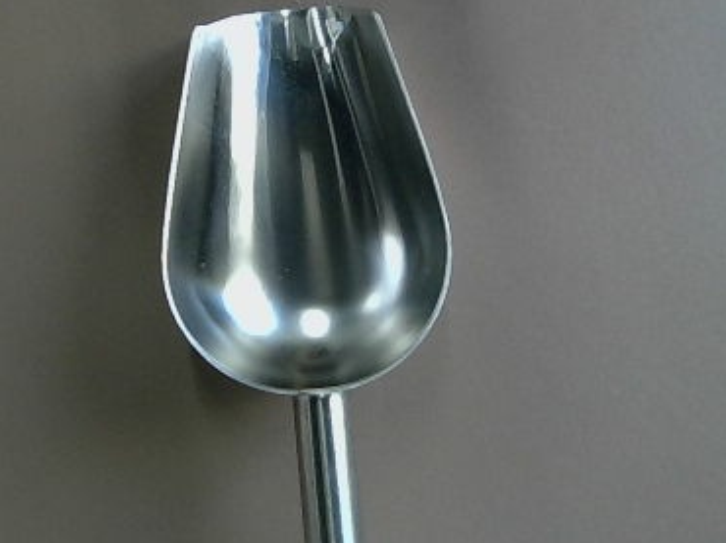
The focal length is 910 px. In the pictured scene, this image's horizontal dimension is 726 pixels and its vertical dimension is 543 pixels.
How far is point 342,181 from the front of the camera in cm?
31.1

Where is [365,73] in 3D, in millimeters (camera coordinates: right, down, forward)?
(1, -70, 315)

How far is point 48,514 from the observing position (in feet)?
1.12

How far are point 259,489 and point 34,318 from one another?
10.7cm

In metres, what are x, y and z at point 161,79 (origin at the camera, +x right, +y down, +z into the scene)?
(-0.078, -0.074, 0.342)

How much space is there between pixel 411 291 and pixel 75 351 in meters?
0.13

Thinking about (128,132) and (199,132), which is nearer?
(199,132)

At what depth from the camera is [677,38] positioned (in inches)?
13.64

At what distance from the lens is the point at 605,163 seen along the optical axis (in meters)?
0.35

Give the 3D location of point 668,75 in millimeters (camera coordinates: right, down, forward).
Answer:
(115, -74, 346)

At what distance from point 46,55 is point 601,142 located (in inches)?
8.49

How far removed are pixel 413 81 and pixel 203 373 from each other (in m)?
0.14

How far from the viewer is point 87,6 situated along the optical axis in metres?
0.34

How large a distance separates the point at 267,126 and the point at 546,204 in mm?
110

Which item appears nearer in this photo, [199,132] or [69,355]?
[199,132]

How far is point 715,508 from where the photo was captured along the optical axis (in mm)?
347

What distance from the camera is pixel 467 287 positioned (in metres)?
0.34

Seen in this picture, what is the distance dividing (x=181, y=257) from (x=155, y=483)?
0.09 meters

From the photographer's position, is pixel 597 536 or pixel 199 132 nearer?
pixel 199 132

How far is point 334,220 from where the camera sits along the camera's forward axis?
310 mm

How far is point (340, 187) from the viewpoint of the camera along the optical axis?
311 millimetres
